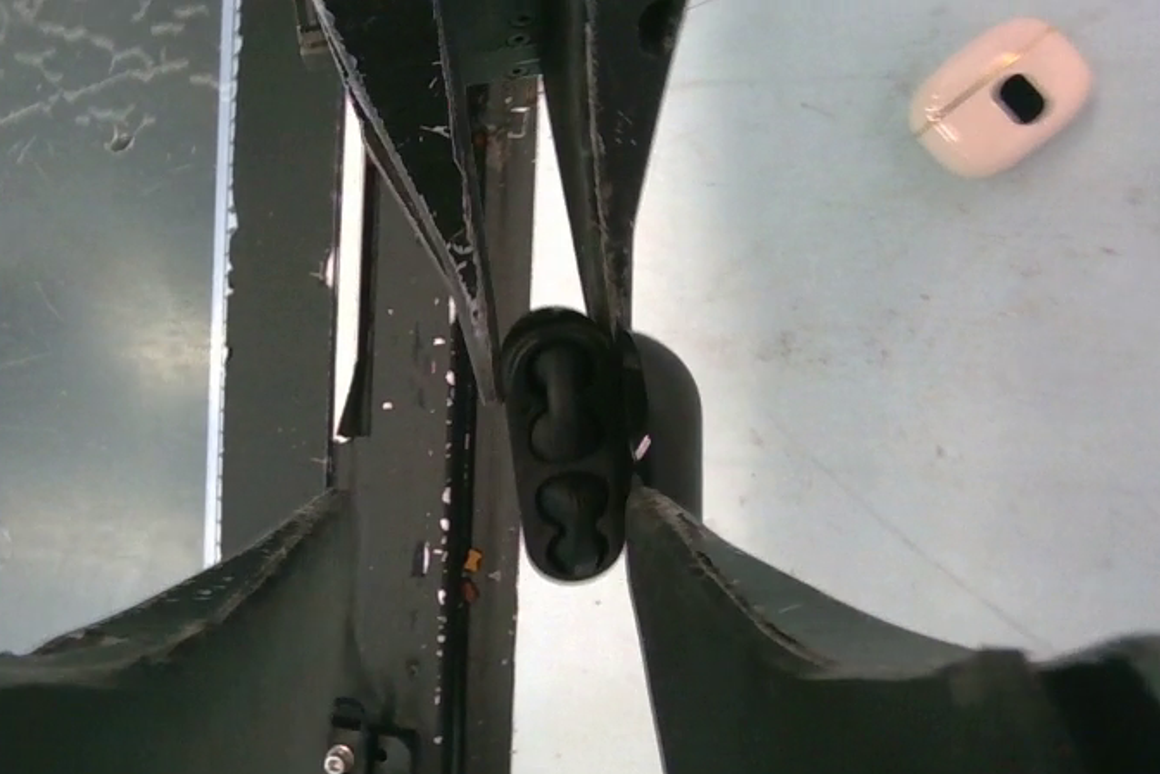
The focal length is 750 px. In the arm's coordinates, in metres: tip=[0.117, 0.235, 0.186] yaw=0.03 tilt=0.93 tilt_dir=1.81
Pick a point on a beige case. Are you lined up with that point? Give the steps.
Beige case: at (970, 132)
Where the gripper would land if lowered straight down: (503, 497)
Error right in the image ≈ 0.136 m
Error up in the image ≈ 0.121 m
Image right, in the arm's axes = (cos(yaw), sin(yaw)) = (cos(0.03), sin(0.03)) = (1.000, 0.030)
Image up, in the arm's axes = (-sin(yaw), cos(yaw)) = (-0.030, 1.000)
Move = error right · image right + error up · image up = 0.136 · (1.000, 0.030) + 0.121 · (-0.030, 1.000) = (0.132, 0.125) m
Target = tip + move = (0.117, 0.235) + (0.132, 0.125) = (0.249, 0.360) m
Distance to move = √(0.132² + 0.125²) = 0.182 m
Lined up (within 0.02 m)? 0.182 ≥ 0.02, so no
